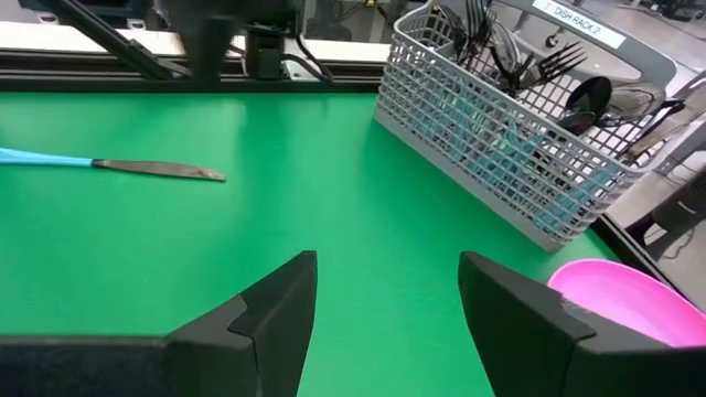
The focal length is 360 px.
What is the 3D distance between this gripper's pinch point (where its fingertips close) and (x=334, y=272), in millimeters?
234

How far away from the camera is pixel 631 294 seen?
0.371 metres

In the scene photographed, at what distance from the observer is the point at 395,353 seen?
294 millimetres

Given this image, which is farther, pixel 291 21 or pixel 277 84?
pixel 277 84

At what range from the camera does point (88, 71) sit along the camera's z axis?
452mm

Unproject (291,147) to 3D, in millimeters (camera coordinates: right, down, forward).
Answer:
(-78, -67, 448)

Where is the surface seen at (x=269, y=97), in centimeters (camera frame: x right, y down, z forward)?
(-12.2, -14.9, 51.6)

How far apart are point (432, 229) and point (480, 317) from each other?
0.313 metres

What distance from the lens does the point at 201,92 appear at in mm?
489

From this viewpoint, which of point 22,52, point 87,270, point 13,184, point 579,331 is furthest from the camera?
point 22,52

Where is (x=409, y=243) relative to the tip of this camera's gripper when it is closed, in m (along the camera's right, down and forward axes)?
(0.048, 0.027, 0.270)

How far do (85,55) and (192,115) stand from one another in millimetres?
171

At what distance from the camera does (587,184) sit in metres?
0.354

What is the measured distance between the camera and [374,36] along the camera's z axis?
2.430m

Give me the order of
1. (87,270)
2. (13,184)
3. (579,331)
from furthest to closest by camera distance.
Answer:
1. (13,184)
2. (87,270)
3. (579,331)

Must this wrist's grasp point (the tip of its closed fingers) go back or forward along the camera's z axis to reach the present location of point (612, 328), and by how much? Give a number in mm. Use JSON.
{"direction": "back", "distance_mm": 47}

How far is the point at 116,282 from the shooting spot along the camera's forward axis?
0.287 m

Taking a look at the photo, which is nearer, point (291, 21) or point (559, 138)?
point (559, 138)

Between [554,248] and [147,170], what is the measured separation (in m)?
0.457

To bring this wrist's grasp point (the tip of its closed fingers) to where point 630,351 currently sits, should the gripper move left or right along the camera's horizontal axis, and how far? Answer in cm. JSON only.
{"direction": "right", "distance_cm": 2.7}

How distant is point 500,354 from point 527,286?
0.67 inches

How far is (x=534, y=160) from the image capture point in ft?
1.248

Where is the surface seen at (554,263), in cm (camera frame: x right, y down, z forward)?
(22.6, 7.1, 40.1)

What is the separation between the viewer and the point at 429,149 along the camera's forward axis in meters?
0.478

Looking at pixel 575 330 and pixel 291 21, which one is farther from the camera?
pixel 291 21

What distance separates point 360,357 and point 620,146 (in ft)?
1.082

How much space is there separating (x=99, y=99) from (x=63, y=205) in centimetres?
17.8
